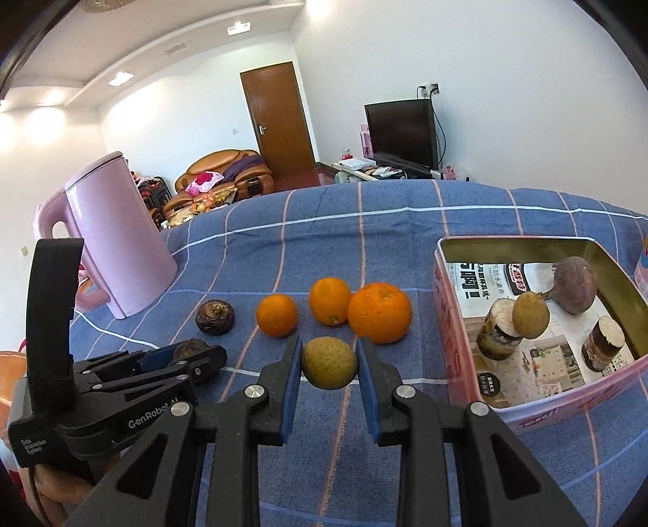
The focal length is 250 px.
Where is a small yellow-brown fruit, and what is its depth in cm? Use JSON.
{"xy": [329, 363], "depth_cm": 10.4}
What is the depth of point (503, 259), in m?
0.193
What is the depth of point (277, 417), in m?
0.068
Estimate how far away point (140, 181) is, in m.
2.745
